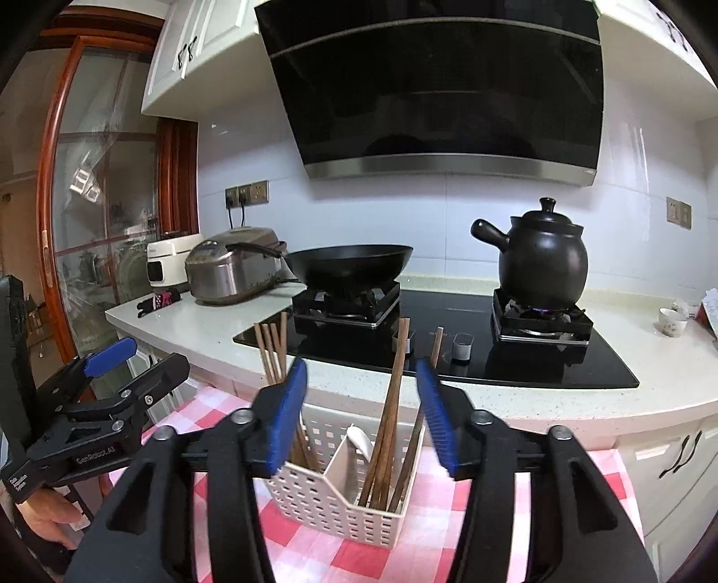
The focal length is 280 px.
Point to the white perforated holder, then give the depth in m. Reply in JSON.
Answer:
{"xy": [341, 498], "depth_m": 0.185}

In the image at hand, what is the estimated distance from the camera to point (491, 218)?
76.2 cm

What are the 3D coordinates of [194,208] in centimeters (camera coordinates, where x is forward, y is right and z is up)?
(115.8, -83.0, 44.0)

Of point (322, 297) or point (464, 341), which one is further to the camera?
point (322, 297)

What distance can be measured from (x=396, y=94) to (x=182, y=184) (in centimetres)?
112.6

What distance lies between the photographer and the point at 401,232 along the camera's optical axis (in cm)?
87.6

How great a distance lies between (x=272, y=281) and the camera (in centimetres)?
90.4

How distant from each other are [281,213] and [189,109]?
0.720 meters

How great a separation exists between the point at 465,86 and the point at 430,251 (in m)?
0.520

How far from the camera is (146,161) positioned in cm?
93.9

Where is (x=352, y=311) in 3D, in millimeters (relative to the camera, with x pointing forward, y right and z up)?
(604, -17, -32)

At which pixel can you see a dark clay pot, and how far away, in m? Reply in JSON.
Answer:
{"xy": [543, 256], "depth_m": 0.431}

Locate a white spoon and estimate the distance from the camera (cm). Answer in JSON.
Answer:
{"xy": [361, 442], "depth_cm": 23.8}

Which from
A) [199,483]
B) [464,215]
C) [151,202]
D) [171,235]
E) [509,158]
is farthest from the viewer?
[151,202]

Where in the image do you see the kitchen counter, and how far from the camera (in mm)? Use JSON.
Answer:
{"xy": [584, 395], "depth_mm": 296}

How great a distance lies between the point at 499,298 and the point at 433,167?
16.05 inches

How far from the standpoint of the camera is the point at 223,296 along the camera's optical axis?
75.5 centimetres

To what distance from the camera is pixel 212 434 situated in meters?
0.072

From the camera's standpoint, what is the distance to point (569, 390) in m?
0.315

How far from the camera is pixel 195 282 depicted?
0.754 meters

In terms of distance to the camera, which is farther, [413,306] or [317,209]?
[317,209]
